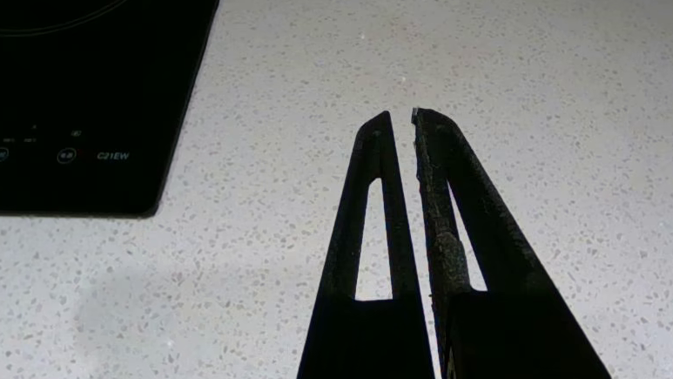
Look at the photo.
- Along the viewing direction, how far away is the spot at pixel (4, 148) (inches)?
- 15.5 in
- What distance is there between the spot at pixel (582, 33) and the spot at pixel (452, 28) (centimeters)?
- 10.2 cm
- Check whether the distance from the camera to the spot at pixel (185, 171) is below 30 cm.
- no
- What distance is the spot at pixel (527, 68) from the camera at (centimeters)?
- 40.6 cm
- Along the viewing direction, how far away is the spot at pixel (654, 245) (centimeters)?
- 32.6 cm
